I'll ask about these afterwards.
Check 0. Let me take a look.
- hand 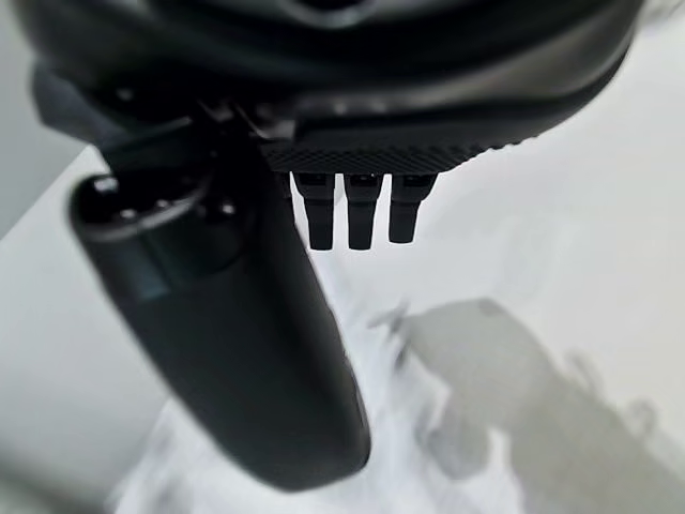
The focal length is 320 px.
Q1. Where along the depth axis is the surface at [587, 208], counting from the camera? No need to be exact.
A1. About 31 centimetres.

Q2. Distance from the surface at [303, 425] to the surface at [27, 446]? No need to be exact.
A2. About 57 centimetres.

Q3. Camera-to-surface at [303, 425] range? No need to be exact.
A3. About 7 centimetres.

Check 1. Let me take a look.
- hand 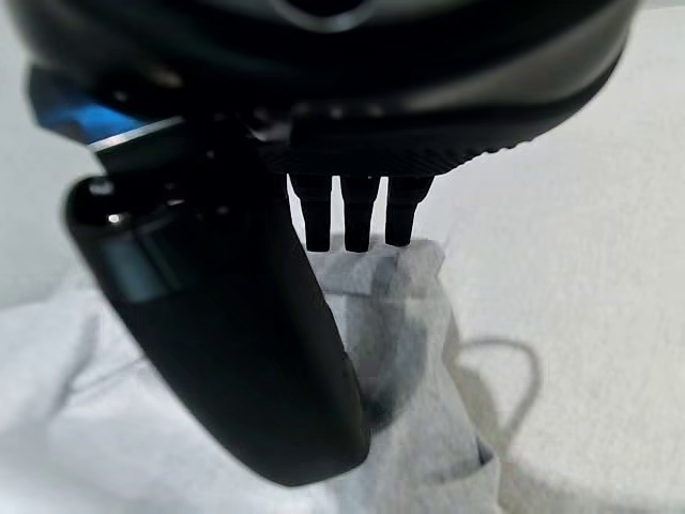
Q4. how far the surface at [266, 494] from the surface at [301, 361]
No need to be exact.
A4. About 13 centimetres.

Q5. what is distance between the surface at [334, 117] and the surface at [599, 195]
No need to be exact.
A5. About 25 centimetres.

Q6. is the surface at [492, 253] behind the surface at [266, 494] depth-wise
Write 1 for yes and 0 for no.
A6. 1

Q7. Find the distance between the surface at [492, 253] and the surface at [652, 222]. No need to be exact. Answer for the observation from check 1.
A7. About 9 centimetres.

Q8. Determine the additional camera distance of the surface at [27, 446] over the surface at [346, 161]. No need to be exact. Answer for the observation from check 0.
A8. About 34 centimetres.

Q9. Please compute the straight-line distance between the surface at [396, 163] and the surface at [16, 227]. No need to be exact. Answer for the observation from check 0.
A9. About 63 centimetres.

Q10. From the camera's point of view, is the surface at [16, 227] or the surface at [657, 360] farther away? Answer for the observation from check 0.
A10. The surface at [16, 227].

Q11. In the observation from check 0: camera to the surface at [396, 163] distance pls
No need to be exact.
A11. About 8 centimetres.

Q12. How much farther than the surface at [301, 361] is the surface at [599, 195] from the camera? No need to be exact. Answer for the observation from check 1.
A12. About 16 centimetres.

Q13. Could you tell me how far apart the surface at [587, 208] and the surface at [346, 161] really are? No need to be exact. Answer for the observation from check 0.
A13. About 34 centimetres.

